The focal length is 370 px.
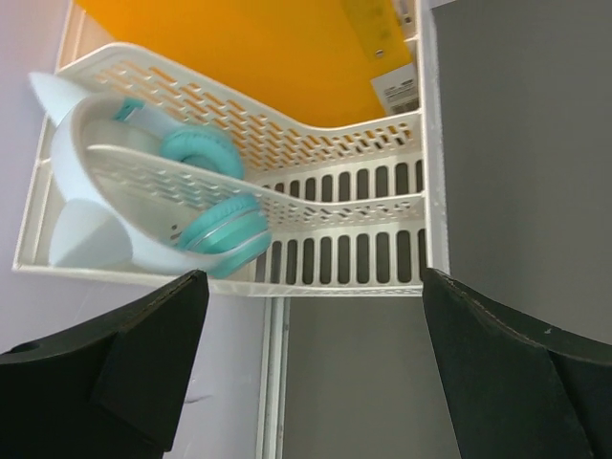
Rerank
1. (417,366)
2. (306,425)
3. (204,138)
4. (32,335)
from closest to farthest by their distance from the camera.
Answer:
(32,335) < (204,138) < (417,366) < (306,425)

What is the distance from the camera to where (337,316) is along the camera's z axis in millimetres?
434

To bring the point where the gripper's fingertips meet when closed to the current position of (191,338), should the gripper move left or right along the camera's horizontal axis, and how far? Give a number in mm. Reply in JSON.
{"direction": "left", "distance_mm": 43}

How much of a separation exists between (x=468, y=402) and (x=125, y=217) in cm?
22.5

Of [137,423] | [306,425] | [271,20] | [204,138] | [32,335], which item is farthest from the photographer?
[306,425]

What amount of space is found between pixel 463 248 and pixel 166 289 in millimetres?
334

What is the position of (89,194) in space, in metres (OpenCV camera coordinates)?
(-0.143, -0.023, 0.240)

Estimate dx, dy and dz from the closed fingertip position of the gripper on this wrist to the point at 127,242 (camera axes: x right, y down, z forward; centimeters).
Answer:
(-12.3, -1.1, 9.9)

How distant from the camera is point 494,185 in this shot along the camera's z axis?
383mm

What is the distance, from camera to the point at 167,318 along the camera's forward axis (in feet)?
0.361

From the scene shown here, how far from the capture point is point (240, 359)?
489mm

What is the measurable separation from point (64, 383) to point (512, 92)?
452mm

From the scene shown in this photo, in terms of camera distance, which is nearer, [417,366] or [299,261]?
[417,366]

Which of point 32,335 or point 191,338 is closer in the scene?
point 191,338

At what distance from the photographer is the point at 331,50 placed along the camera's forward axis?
338mm

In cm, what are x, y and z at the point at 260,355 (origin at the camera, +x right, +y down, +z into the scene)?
(-7.0, 17.4, 52.0)

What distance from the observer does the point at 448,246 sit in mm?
391

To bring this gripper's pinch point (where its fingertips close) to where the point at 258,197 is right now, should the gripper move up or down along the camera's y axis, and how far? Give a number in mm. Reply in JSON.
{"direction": "up", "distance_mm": 50}

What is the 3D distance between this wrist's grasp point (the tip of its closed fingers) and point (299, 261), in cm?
31.8

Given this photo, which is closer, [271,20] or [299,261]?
[271,20]

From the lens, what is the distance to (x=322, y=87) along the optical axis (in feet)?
1.231

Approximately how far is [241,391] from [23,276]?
11.73 inches

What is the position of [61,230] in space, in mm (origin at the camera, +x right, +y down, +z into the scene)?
(-150, 0, 223)

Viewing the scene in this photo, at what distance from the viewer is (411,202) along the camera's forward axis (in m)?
0.350

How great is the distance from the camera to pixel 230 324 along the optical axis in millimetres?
479

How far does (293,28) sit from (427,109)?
0.144 metres

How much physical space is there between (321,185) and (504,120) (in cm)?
21.7
